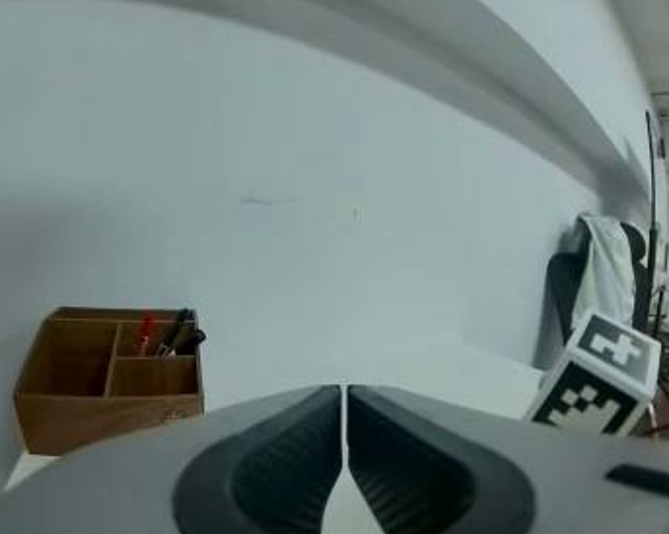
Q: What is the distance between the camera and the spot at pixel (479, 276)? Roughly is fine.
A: 71 cm
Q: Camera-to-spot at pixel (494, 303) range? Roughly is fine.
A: 77 cm
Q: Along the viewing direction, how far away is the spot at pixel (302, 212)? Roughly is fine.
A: 47 cm
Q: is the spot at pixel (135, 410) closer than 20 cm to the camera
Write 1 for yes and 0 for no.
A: 0
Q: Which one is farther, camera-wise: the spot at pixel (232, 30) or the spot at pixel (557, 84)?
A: The spot at pixel (557, 84)
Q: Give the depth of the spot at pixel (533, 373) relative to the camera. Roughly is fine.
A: 53 cm
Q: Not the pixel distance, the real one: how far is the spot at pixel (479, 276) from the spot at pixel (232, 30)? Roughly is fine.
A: 76 cm
